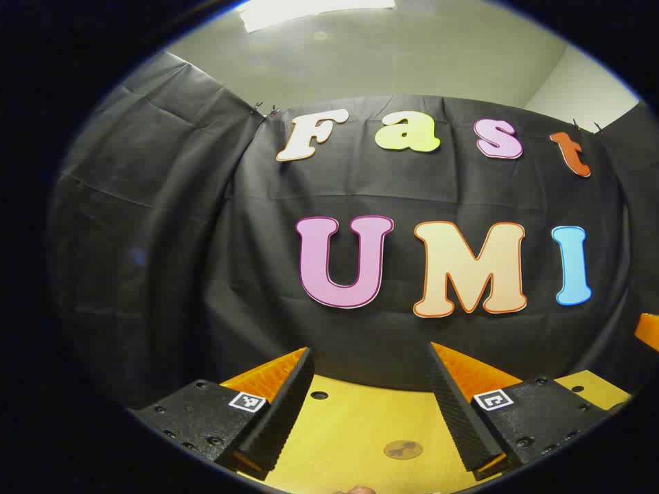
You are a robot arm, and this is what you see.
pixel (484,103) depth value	588mm
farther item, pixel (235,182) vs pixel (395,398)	Pixel (235,182)
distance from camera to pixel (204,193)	771mm
